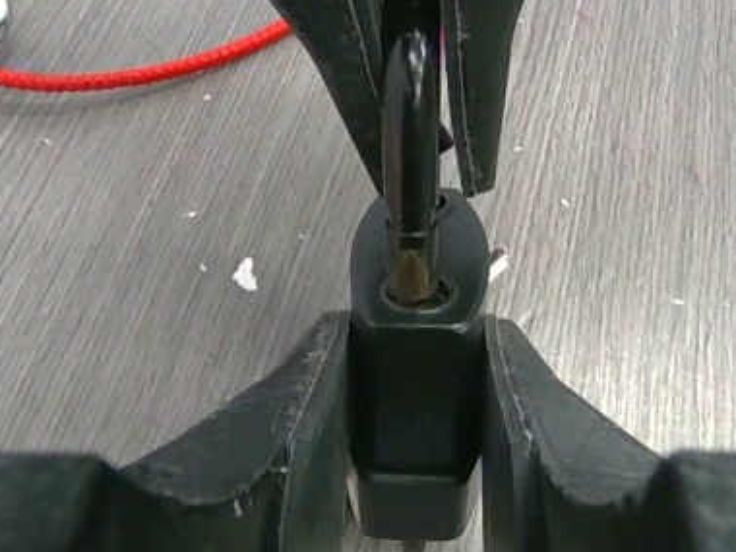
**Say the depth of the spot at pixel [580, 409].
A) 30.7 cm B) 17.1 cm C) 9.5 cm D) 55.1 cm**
C

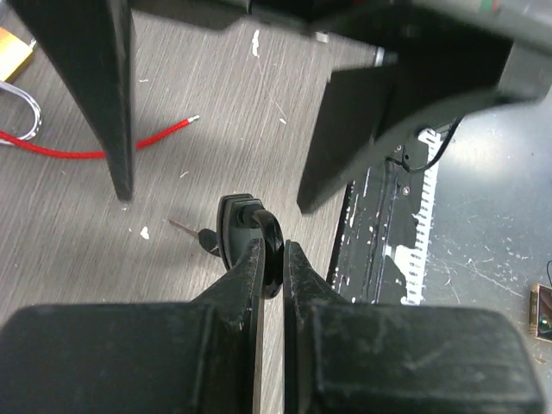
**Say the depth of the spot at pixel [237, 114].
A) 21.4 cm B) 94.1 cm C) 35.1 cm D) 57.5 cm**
C

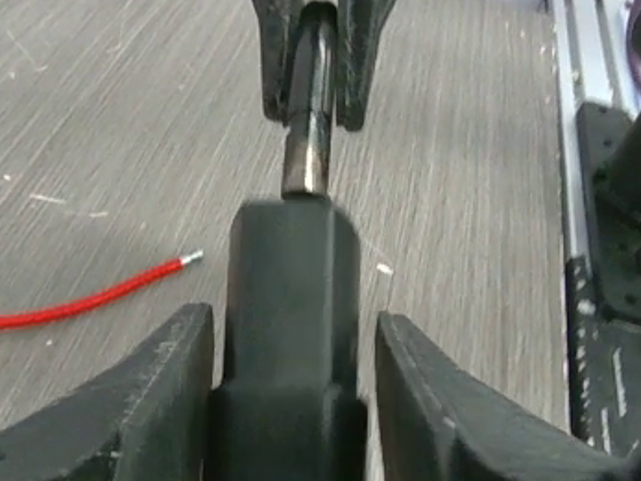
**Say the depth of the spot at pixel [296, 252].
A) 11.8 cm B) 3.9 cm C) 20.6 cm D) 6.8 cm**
A

